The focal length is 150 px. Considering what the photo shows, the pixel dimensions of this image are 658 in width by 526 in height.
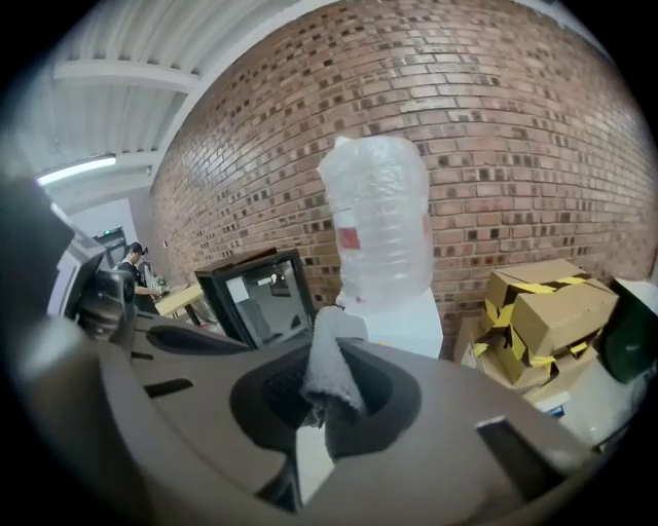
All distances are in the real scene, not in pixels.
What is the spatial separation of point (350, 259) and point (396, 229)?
12.6cm

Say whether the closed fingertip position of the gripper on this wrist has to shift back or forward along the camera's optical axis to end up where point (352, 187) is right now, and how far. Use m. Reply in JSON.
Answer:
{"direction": "forward", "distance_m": 0.188}

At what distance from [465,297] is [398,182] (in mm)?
618

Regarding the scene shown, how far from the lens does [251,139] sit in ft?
2.043

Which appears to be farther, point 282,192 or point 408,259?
point 282,192

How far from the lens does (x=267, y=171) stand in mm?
660

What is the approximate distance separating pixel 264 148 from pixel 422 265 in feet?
2.675

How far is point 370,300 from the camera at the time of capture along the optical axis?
0.392 meters

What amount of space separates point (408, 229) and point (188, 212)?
1.698 m

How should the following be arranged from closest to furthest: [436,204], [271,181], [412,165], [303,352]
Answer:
[303,352] → [412,165] → [436,204] → [271,181]

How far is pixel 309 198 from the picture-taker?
2.098ft

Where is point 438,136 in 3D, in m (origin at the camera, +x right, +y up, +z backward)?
(0.371, 0.427, -0.382)

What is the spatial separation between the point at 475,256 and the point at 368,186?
550mm

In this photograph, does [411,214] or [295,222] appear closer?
[411,214]

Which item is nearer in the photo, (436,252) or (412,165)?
(412,165)

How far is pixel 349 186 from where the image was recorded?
297 millimetres

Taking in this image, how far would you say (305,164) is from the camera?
58.7 centimetres

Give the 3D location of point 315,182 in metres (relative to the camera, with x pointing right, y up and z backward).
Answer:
(-0.063, 0.325, -0.604)

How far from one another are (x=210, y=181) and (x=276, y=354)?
1.251 m

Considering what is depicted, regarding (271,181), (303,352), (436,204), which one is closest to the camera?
(303,352)

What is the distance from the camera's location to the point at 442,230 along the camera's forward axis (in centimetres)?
50.1

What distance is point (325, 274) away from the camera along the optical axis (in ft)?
2.484

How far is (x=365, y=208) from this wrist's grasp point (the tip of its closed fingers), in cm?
26.4

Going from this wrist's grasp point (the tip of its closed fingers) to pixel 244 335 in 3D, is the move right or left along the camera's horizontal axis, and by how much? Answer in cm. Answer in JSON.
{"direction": "left", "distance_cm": 36.0}

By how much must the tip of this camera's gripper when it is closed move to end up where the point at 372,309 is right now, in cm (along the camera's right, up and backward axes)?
(12.3, -8.2, -29.8)

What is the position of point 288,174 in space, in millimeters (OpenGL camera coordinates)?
(-187, 386, -631)

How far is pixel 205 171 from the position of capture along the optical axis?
826 mm
